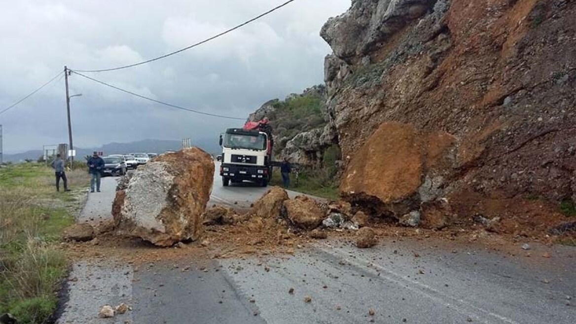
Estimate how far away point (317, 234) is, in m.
10.328
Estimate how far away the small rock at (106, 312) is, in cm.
579.3
